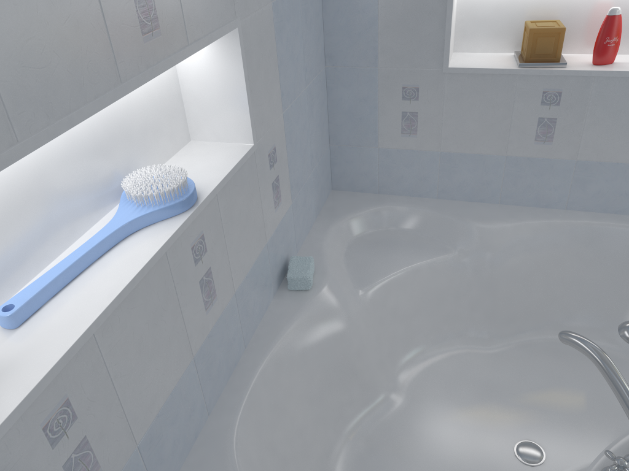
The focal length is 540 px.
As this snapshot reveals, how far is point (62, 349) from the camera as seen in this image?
887 mm

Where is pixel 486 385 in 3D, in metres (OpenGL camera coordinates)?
(0.63, -0.55, -2.00)

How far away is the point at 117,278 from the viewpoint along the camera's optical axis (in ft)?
3.42

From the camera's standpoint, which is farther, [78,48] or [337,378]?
[337,378]

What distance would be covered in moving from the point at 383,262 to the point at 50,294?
1343mm

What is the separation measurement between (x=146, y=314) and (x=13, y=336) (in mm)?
250

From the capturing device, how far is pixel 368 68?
2.09 metres

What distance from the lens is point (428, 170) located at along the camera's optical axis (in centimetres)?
226

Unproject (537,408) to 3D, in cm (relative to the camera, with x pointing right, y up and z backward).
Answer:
(78, -60, -191)

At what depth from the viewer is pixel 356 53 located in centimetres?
208

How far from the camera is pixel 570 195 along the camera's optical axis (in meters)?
2.14

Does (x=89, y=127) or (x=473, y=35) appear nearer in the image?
(x=89, y=127)

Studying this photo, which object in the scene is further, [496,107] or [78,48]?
[496,107]

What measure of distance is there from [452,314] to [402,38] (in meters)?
1.07

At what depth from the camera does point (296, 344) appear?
1.72m

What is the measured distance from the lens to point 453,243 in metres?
2.16

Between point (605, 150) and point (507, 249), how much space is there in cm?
50

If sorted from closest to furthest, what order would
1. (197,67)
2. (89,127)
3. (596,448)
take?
(89,127)
(197,67)
(596,448)

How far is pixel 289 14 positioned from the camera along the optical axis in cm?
170

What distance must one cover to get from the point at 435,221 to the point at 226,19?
1.25m

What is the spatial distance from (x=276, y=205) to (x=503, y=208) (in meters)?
1.00

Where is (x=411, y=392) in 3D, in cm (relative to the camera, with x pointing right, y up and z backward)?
(36, -58, -200)

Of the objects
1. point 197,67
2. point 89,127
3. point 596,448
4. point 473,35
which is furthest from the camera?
point 473,35
